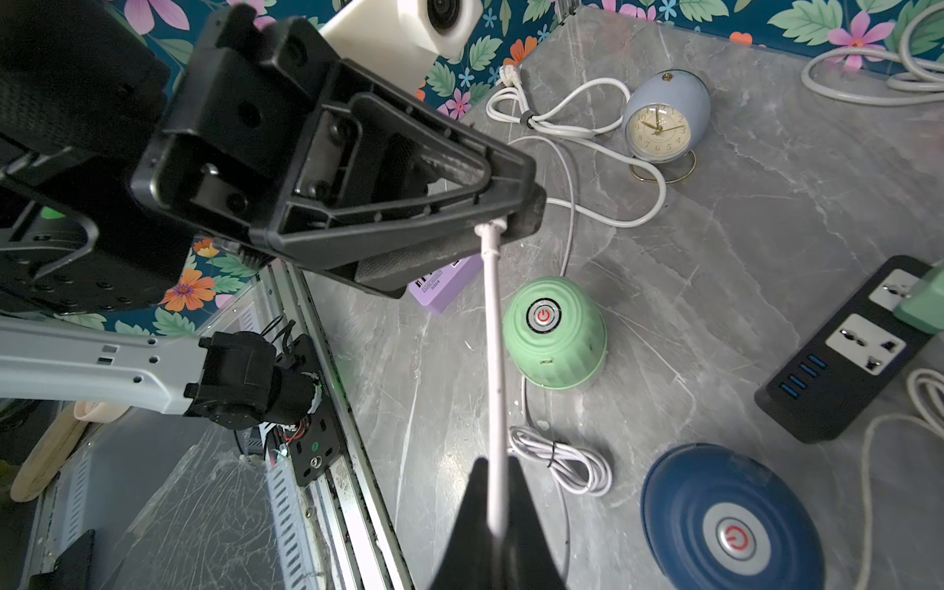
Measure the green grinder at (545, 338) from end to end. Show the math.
Actual size ~ 8.0 cm
Endpoints: (511, 356), (598, 311)
Size in pixels = sqrt((598 - 511)**2 + (356 - 311)**2) = 98 px
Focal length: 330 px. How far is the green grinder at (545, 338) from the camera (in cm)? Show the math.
Distance from the camera = focal length * actual size / size in pixels = 330 * 8.0 / 98 = 26.9 cm
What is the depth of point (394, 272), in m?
0.13
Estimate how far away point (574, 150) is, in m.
0.49
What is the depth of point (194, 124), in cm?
9.3
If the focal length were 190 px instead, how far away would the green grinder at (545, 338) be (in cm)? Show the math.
Distance from the camera = focal length * actual size / size in pixels = 190 * 8.0 / 98 = 15.5 cm
